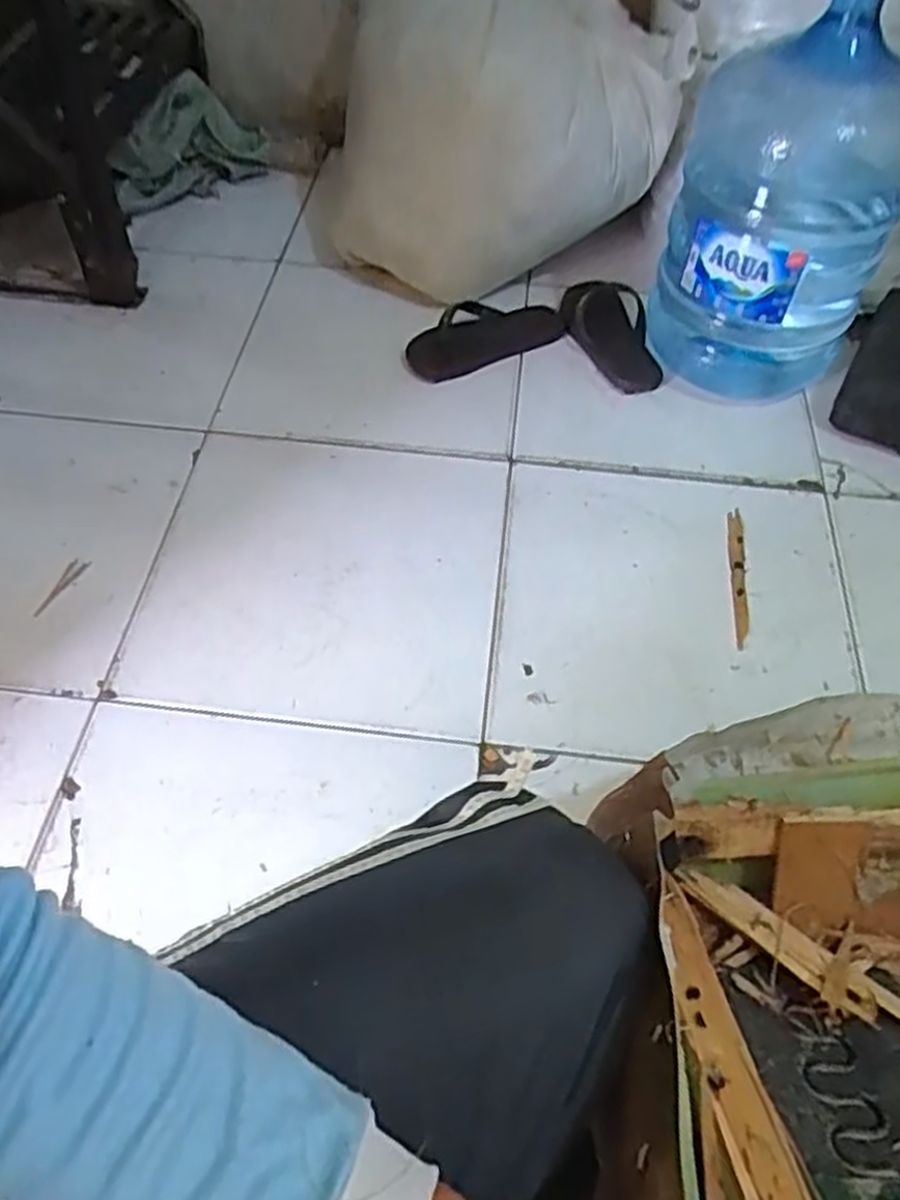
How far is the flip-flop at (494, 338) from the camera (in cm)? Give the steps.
Edge pixels: (407, 366), (556, 310)
True span ~ 23.7 cm
Span in pixels = sqrt((556 - 407)**2 + (366 - 310)**2) = 159 px
Focal length ~ 820 px
Depth = focal length * true span / span in pixels = 820 * 23.7 / 159 = 122.2 cm
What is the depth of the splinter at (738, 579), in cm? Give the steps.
Edge pixels: (733, 510), (742, 650)
True span ~ 16.4 cm
Span in pixels = sqrt((742 - 733)**2 + (650 - 510)**2) = 140 px
Depth = focal length * true span / span in pixels = 820 * 16.4 / 140 = 96.1 cm
